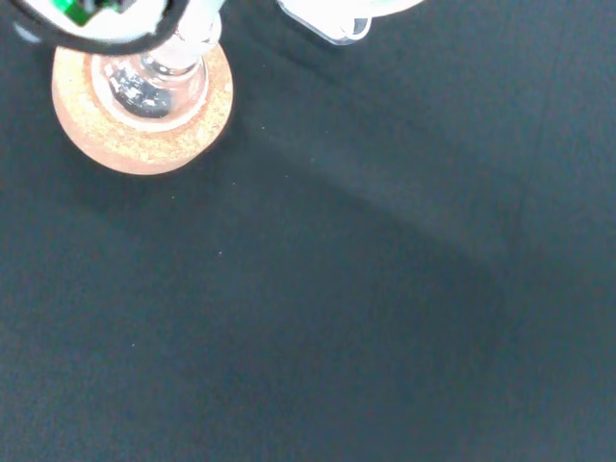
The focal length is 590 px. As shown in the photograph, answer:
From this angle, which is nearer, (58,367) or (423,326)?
(58,367)

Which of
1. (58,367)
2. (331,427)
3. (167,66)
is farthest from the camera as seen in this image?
(331,427)

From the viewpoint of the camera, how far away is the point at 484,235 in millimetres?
374

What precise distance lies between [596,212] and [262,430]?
0.281m

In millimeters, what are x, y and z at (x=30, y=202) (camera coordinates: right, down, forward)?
(-124, -13, 263)

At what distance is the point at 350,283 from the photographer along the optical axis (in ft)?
1.081

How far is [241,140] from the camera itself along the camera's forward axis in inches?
12.18

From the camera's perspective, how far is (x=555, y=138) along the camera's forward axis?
1.345ft

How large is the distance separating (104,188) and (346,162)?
13.3cm

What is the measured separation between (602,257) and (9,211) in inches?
14.71

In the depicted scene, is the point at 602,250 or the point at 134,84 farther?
the point at 602,250

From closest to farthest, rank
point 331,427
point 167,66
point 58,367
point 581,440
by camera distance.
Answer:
1. point 167,66
2. point 58,367
3. point 331,427
4. point 581,440

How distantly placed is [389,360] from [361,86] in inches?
6.30

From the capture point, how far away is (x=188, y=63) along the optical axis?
0.756 ft

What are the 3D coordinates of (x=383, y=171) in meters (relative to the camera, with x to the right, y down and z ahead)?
(0.043, -0.036, 0.346)

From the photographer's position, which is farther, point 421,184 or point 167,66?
point 421,184

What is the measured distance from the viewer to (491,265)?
37.4cm

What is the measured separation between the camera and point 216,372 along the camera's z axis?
11.49 inches

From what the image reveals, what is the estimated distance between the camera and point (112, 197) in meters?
0.279

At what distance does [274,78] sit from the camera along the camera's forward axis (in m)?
0.321

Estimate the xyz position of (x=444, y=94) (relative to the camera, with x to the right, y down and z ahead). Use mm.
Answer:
(84, -86, 371)

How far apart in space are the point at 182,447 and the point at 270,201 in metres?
0.129

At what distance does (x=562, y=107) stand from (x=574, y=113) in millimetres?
11
